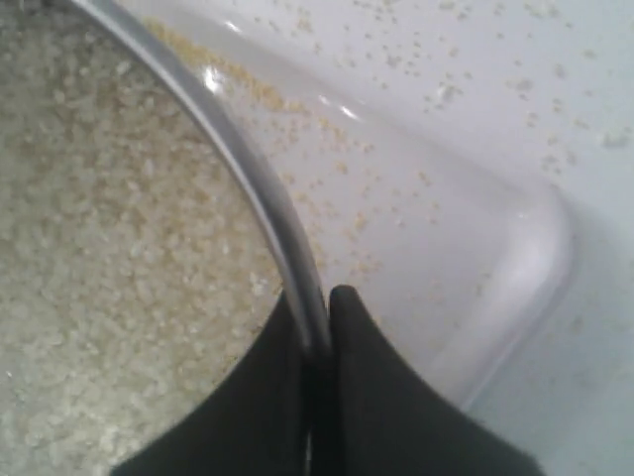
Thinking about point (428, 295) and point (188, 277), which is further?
point (428, 295)

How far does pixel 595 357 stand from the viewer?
0.170 m

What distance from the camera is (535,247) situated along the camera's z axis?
17.0cm

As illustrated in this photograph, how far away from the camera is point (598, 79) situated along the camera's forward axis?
6.41 inches

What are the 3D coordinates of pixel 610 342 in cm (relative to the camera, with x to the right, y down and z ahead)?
(10.1, 4.3, 16.8)

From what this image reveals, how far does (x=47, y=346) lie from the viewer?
12.2 cm

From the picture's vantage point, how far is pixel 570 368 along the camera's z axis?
0.563 feet

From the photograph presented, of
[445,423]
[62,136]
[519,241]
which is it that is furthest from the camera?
[519,241]

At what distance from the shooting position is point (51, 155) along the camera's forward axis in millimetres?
116

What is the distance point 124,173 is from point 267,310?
4.8 centimetres

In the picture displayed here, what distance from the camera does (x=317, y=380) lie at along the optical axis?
0.287 ft

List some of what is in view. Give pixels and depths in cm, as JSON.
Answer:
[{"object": "grains", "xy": [110, 249], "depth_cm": 11.9}, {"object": "tray", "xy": [515, 269], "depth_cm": 17.2}]

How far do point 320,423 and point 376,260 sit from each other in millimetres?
99

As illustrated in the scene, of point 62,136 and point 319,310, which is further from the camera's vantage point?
point 62,136

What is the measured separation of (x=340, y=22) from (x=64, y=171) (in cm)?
10.9

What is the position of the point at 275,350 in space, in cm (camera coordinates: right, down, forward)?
(-0.8, 2.5, 9.3)

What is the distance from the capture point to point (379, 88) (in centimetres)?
17.6

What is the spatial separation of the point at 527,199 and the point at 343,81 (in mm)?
77
